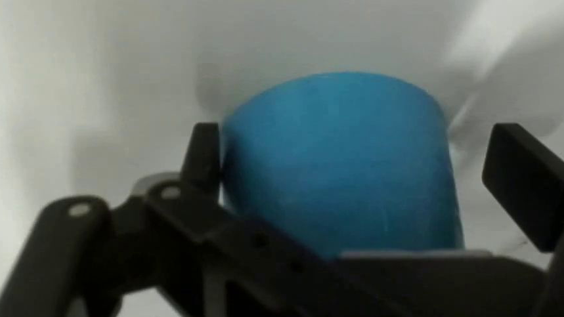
Checking: how far is the small light-blue cup at (344,170) from my camera right now? In meters, please.
0.133 metres
The spot at pixel (277,83) — depth? In meters, please.
0.153 metres
What depth does the camera see the spot at pixel (431,274) at? In meters, please.
0.092 metres
